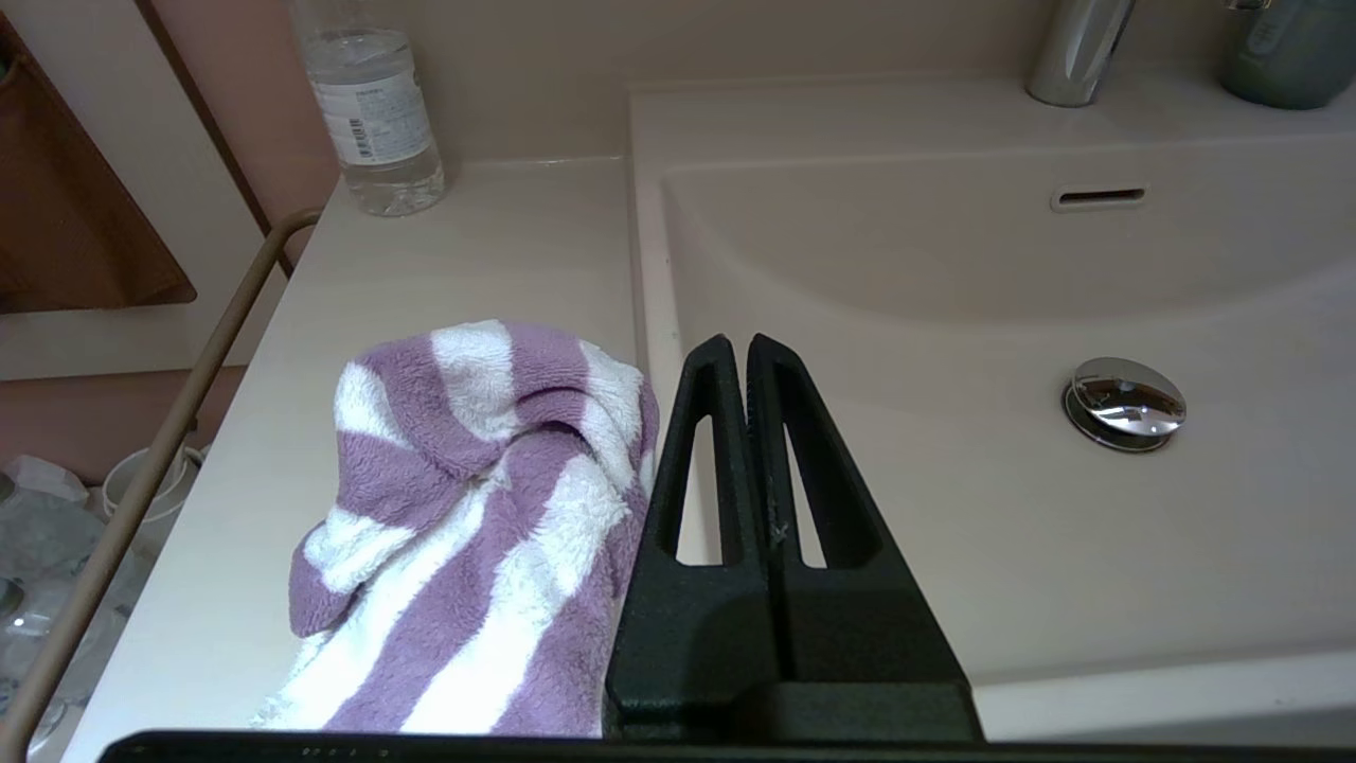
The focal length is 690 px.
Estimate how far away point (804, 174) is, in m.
0.438
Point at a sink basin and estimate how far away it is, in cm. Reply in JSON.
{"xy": [967, 236], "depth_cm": 47.2}
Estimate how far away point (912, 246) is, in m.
0.468
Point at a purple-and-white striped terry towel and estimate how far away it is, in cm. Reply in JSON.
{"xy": [463, 560], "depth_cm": 23.0}
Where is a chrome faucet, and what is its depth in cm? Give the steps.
Pixel: (1089, 51)
Edge pixels: (1046, 34), (1109, 59)
Size in the image = √((1109 − 1046)² + (59 − 34)²) = 68 px
True size ≈ 4.4 cm
Distance = focal length × true size ÷ size in the image = 690 × 4.4 ÷ 68 = 44.6 cm
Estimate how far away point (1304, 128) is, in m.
0.453
